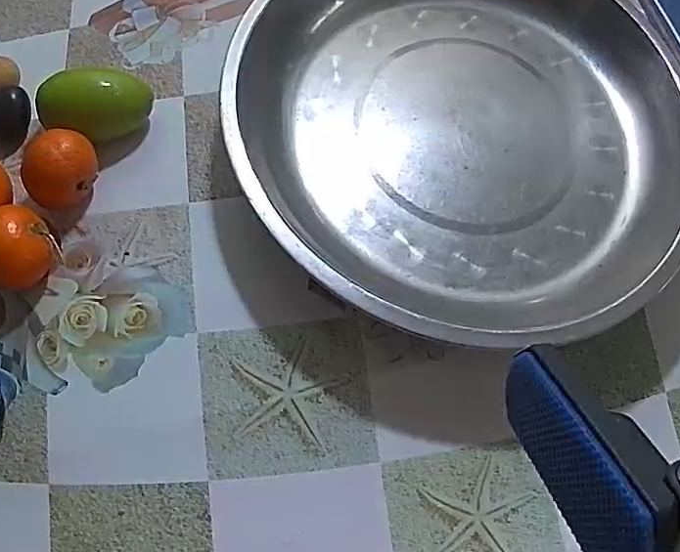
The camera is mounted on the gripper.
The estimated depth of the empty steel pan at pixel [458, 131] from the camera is 28.8 cm.
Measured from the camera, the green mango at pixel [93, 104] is 25.1 cm away.
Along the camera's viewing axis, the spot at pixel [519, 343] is 21.9 cm out.
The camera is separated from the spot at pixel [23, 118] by 26.4 cm.
